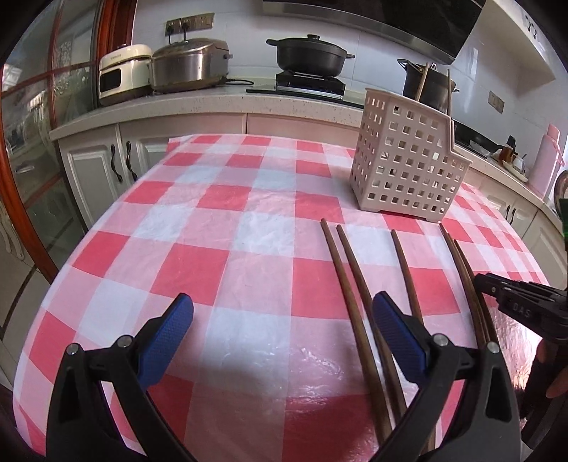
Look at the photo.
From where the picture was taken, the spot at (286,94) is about 0.451 m away.
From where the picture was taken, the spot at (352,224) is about 0.238 m away.
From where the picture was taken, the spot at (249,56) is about 0.752 m away.
